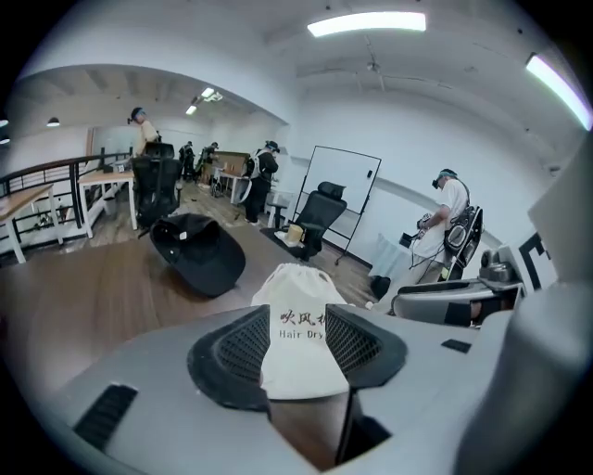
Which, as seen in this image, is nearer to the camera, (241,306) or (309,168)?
(241,306)

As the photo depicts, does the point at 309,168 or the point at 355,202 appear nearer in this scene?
the point at 355,202

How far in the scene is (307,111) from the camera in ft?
7.60

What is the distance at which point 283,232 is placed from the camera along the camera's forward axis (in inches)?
56.24

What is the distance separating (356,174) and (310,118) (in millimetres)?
1613

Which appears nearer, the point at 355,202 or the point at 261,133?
the point at 355,202

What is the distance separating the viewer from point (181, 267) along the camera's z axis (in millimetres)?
294

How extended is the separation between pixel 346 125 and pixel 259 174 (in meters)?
1.75

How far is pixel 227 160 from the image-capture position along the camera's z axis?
4.16 meters

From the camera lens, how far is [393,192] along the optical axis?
1.86m

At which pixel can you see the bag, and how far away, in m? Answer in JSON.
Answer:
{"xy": [299, 298], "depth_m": 0.260}

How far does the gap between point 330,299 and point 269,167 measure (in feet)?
7.65

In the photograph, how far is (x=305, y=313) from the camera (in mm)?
255

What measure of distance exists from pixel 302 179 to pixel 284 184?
1.421 feet

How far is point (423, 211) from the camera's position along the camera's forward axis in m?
1.64

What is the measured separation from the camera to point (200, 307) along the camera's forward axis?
0.24 m

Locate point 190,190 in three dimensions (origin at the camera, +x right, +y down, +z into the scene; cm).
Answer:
(-310.5, -135.4, 337.6)

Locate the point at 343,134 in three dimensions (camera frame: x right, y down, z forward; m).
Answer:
(0.807, -1.805, 2.052)
